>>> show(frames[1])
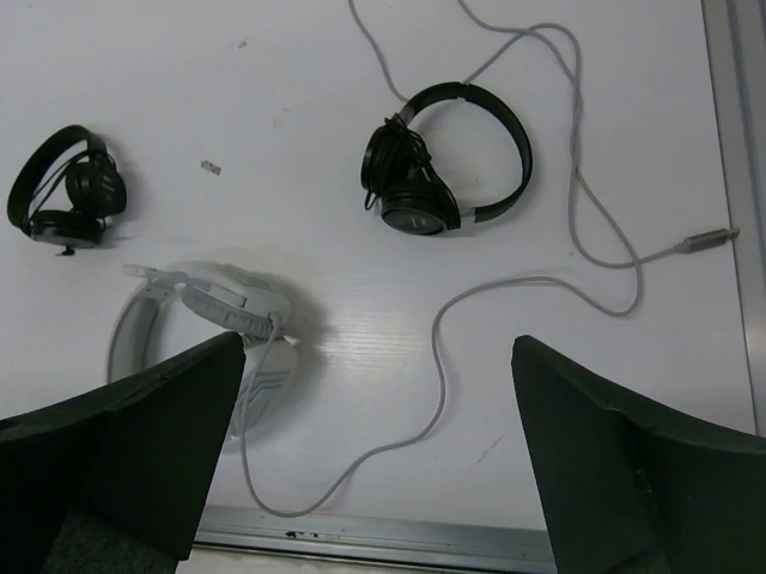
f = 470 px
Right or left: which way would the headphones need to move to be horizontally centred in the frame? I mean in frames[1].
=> right
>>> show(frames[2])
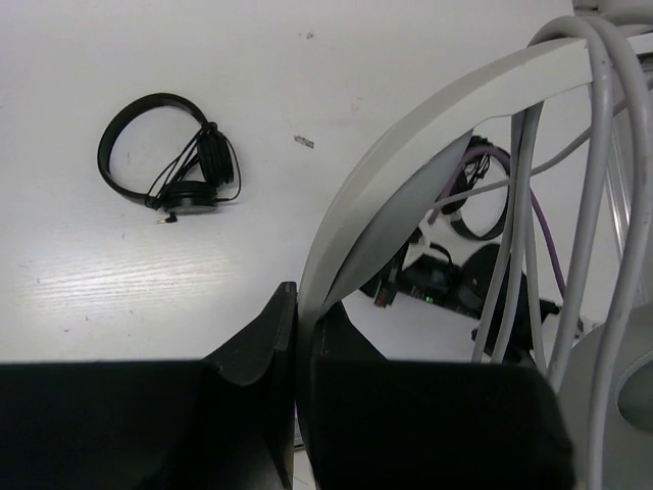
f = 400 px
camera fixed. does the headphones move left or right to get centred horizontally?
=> right
